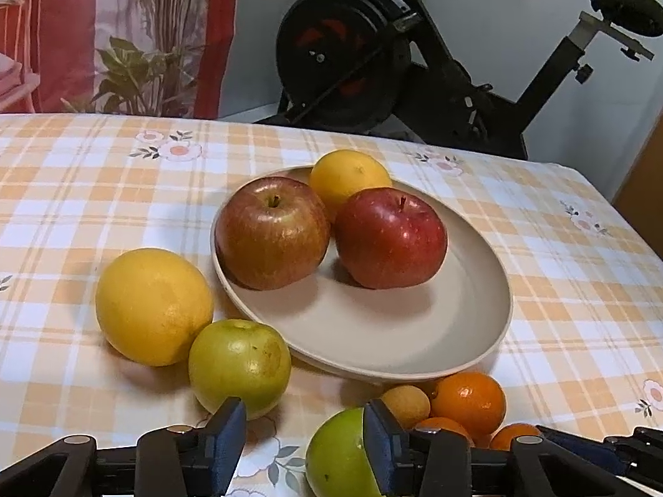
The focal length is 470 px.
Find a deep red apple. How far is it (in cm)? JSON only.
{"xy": [389, 235], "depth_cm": 25.9}
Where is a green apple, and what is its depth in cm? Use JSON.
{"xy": [236, 356], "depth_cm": 19.6}
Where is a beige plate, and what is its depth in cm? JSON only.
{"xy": [437, 328], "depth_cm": 28.5}
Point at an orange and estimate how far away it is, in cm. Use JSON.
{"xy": [468, 398], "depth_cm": 21.8}
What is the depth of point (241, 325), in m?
0.208
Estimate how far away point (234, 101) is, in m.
1.506
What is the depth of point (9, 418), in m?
0.191
